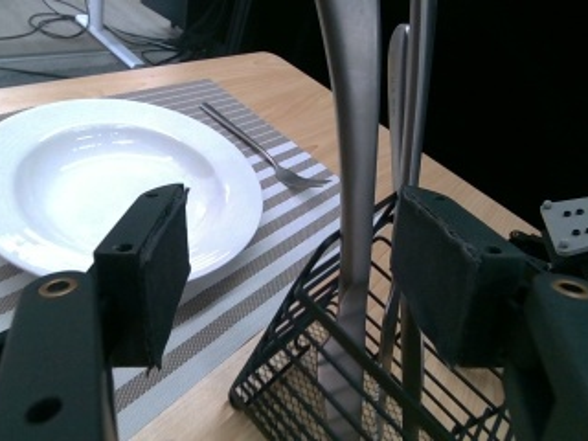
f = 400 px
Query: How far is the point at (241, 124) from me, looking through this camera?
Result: The camera depth at the point at (241, 124) is 18.2 inches.
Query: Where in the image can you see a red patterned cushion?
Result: I can't see the red patterned cushion here.
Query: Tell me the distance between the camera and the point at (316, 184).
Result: By my estimate, the point at (316, 184) is 16.5 inches from the camera.
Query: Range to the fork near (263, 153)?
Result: The camera sees the fork near (263, 153) at a depth of 16.9 inches.
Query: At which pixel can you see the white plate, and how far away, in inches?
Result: (105, 173), 12.7 inches
